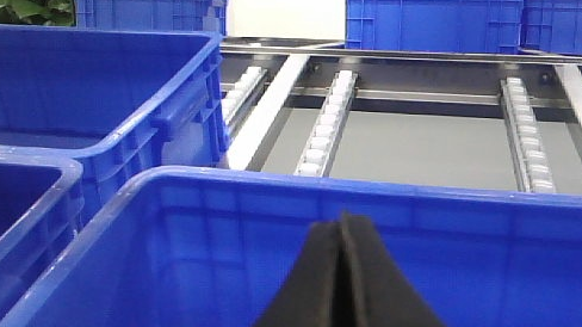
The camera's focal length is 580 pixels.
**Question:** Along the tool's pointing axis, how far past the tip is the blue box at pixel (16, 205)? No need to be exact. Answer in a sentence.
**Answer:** The approach depth from the fingertips to the blue box at pixel (16, 205) is about 32 cm.

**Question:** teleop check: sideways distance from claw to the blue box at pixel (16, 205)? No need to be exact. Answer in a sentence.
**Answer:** Lining my fingers up with the blue box at pixel (16, 205) takes a sideways move of 25 cm to the left.

